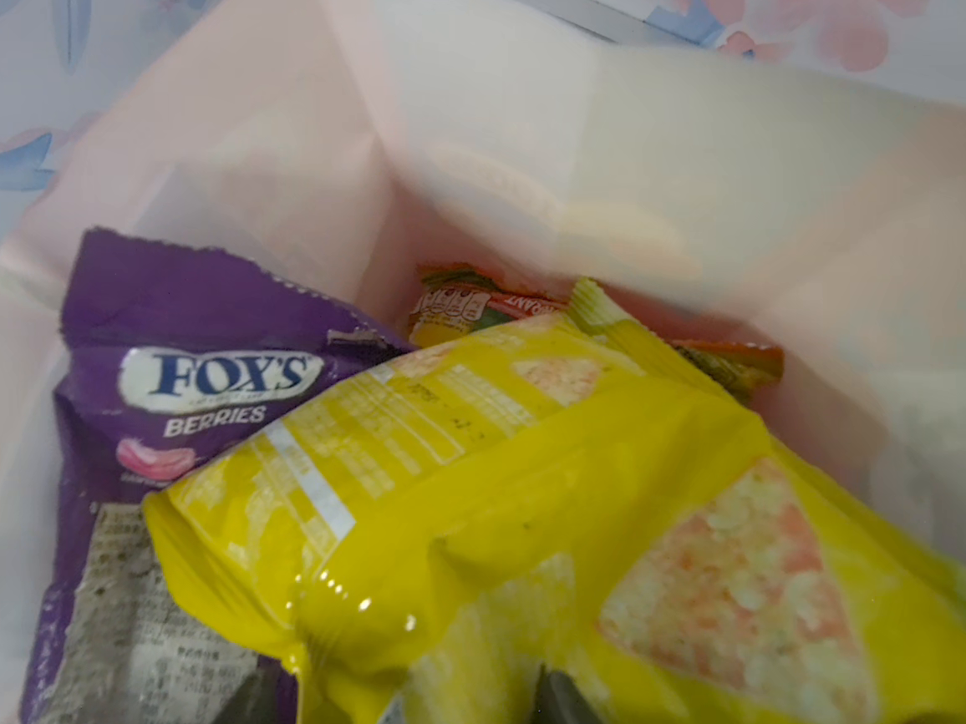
**Question:** Numbering the items starting from the image's left edge, which gets number 1, the purple plastic packet at x=200, y=346 or the yellow packet at x=418, y=537?
**Answer:** the purple plastic packet

**Question:** Switching this landscape shot to portrait by rotating it 90 degrees to the right, is the yellow packet at x=418, y=537 below or above the purple plastic packet at x=200, y=346?
**Answer:** below

**Question:** Sweeping upward from the bottom border of the picture, would the purple plastic packet at x=200, y=346 be reached after the yellow packet at x=418, y=537?
**Answer:** yes

